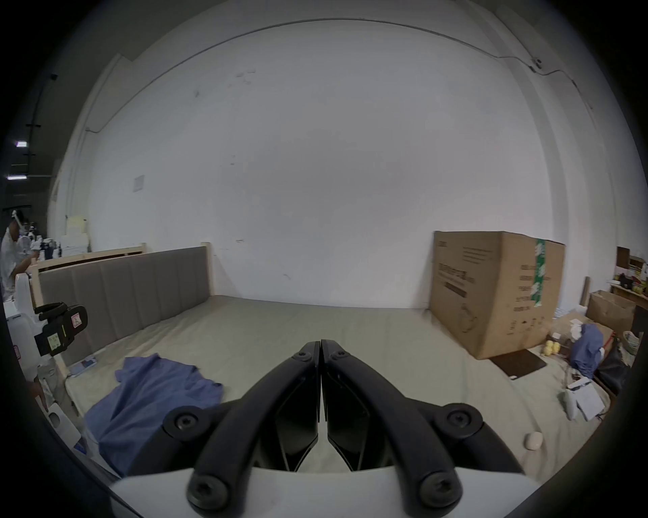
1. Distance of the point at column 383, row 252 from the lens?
44 inches.
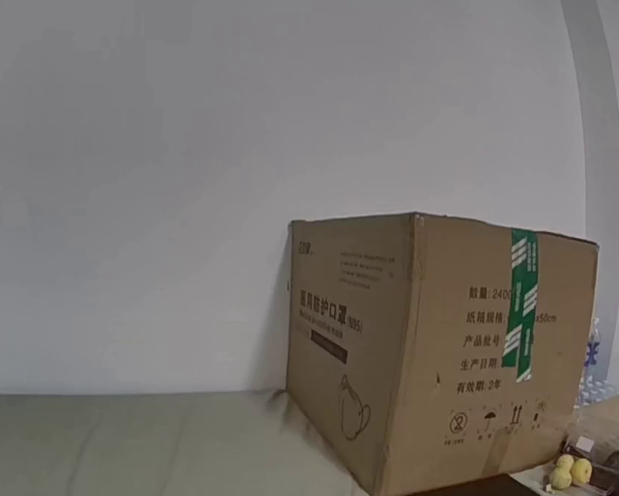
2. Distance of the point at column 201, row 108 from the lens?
44 inches.
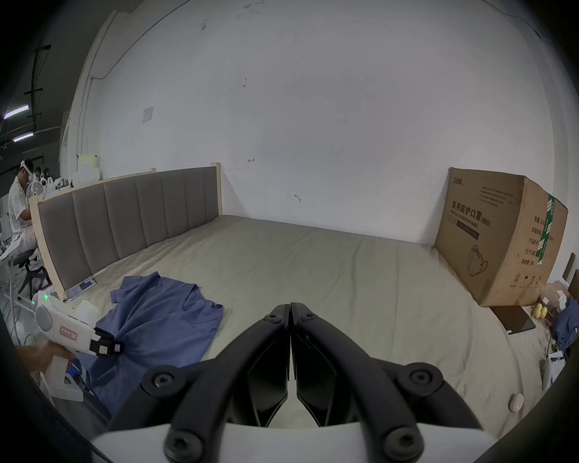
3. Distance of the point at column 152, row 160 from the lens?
56 inches.
